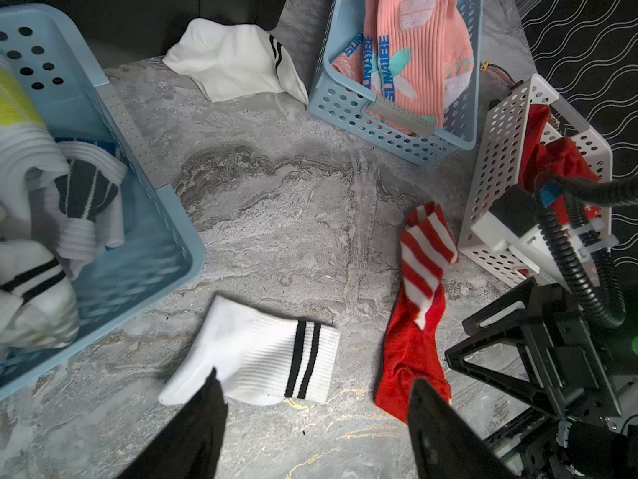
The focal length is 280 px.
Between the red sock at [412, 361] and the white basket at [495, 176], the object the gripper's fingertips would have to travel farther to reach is the white basket.
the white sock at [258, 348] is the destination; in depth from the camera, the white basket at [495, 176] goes closer
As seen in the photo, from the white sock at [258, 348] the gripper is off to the right.
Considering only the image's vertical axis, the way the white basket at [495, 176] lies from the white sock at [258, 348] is up.
